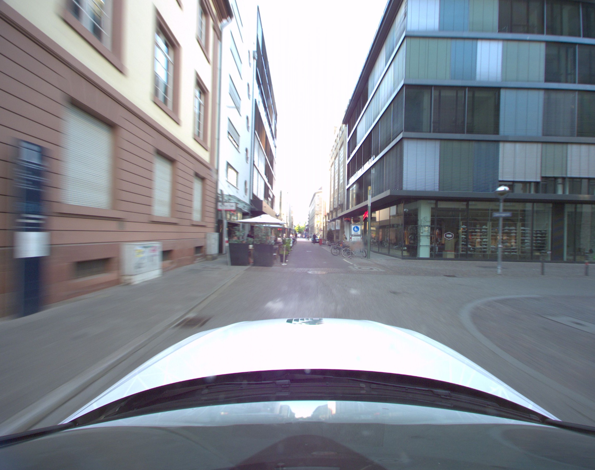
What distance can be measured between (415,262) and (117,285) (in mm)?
13320

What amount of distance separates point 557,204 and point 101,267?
898 inches

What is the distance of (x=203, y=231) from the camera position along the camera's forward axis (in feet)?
36.3

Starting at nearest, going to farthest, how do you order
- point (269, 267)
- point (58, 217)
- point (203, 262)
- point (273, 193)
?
point (58, 217) → point (269, 267) → point (203, 262) → point (273, 193)

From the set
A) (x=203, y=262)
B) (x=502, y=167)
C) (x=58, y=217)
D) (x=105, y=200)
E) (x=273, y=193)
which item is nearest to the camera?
(x=58, y=217)

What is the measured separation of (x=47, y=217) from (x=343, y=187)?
105 ft

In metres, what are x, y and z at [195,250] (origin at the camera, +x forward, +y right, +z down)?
(10.29, -4.91, 0.77)

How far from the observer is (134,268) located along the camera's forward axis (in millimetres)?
5922

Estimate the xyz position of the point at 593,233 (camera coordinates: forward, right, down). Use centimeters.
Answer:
(1474, 1931, 0)

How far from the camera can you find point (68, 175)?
15.2ft

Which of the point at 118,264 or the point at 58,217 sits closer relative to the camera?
the point at 58,217

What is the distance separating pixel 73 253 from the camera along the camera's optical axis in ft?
15.2

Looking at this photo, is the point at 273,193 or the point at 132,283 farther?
the point at 273,193

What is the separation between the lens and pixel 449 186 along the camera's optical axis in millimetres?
13708

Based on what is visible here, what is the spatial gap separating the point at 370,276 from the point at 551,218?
14.9 m

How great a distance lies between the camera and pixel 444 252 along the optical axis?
570 inches

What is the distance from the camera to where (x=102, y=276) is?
17.6 feet

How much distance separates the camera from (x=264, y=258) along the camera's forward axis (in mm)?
10054

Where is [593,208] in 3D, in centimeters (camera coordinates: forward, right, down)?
(1441, 1888, -163)

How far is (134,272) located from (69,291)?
54.5 inches

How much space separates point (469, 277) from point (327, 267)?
5775 mm

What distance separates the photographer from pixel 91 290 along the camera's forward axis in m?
5.04
